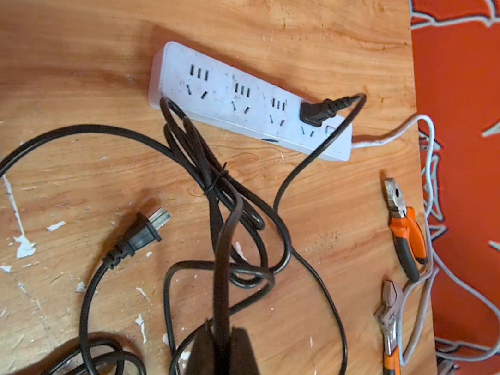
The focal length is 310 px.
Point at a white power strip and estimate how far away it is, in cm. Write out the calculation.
Location: (225, 99)
Edge pixels: (230, 130), (254, 76)
Span in pixels = √((254 - 230)² + (130 - 76)²) = 59 px
Real span ≈ 5.0 cm
Depth = focal length × real span / span in pixels = 310 × 5.0 / 59 = 26.3 cm
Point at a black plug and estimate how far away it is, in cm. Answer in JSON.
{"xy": [315, 112], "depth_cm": 29.1}
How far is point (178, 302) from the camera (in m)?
0.254
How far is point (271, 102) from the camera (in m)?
0.280
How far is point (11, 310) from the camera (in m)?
0.190
